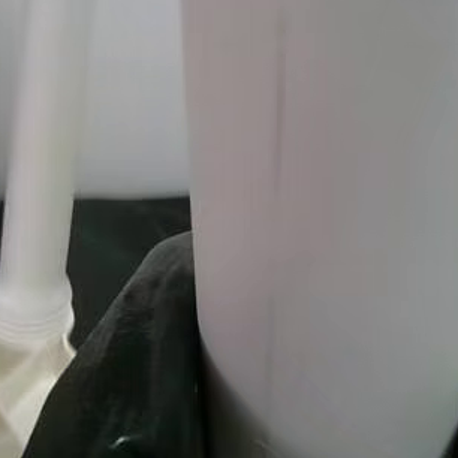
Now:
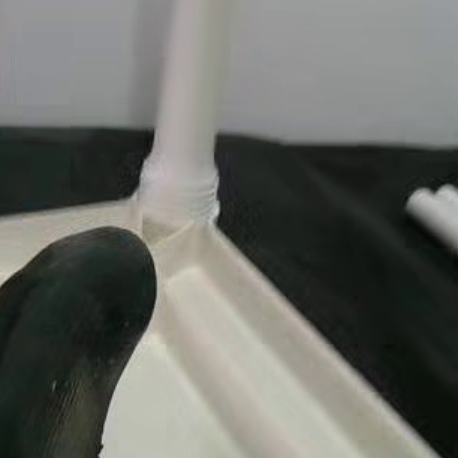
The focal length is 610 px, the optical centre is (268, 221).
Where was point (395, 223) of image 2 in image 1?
hidden
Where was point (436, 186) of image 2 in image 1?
hidden
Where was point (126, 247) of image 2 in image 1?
on the gripper
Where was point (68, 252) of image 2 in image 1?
on the gripper
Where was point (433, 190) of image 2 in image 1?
hidden
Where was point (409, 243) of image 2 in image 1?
hidden
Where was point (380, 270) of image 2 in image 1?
hidden
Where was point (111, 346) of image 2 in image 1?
on the gripper
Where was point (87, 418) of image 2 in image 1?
on the gripper
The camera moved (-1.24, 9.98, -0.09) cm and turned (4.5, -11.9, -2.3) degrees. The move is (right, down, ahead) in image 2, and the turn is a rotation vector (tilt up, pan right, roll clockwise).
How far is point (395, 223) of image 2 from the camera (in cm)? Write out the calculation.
In image 1: hidden, so can't triangulate
Depth by eye ≈ 51.0 cm
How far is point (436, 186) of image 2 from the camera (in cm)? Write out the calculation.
In image 1: hidden, so can't triangulate
Depth by eye ≈ 61.0 cm
